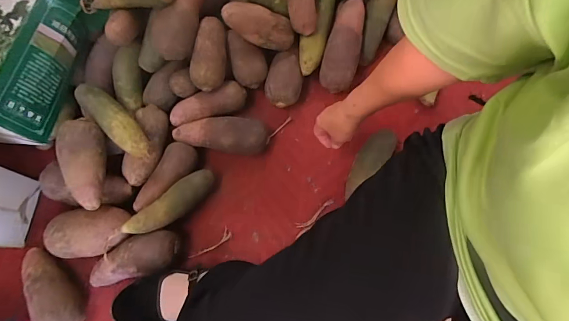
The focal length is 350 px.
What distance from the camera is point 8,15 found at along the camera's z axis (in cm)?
64.5

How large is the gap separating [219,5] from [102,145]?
0.361 metres

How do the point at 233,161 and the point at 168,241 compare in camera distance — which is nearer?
the point at 168,241

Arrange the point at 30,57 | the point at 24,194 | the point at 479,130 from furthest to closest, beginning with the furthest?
the point at 24,194 > the point at 30,57 > the point at 479,130

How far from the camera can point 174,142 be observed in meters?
0.718

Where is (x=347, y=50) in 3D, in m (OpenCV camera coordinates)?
(0.128, -0.222, 0.702)

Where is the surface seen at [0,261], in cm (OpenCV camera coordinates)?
(-62.2, 22.1, 75.8)

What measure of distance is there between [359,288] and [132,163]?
539mm

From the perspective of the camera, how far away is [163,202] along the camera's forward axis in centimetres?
64.5

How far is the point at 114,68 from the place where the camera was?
2.348ft

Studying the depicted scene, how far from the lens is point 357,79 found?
796 millimetres

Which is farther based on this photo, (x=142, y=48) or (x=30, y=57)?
(x=142, y=48)

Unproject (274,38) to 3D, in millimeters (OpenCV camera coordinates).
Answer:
(-21, -246, 698)

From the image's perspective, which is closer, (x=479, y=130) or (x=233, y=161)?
(x=479, y=130)

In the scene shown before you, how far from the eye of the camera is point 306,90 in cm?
76.0

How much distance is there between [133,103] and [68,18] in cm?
19.9

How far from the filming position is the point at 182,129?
702mm

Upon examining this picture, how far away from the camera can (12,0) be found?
2.157ft

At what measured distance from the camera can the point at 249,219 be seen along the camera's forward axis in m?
0.724

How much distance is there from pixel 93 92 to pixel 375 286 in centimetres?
64.2

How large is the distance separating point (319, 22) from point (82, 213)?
59.5cm

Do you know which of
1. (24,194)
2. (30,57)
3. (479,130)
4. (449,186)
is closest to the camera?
(479,130)

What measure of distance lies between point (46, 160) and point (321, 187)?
0.611 metres
